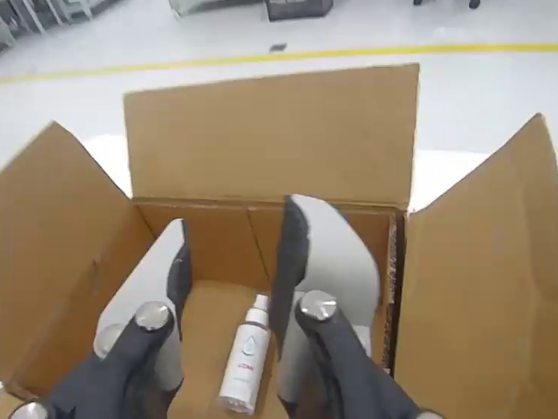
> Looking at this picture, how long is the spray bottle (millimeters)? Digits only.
133
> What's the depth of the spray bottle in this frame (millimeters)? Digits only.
386
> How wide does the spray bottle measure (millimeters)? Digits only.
40
